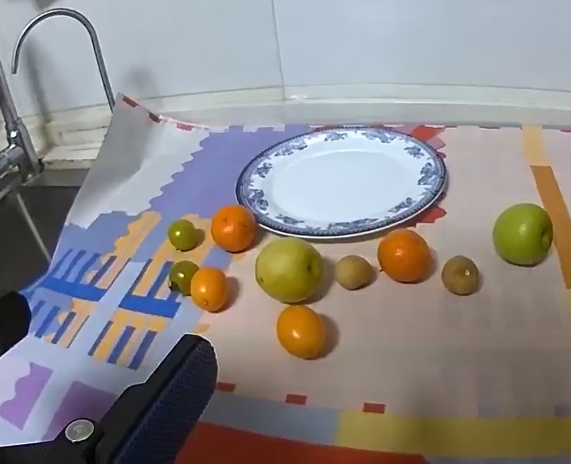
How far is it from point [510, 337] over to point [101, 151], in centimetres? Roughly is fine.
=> 52 centimetres
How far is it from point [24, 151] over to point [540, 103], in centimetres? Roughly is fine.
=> 82 centimetres
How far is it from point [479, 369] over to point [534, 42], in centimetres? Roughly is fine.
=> 39 centimetres
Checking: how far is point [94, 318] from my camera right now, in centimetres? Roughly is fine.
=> 36 centimetres
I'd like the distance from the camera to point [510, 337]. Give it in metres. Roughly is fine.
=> 0.26 metres
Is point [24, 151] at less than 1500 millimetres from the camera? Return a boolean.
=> True
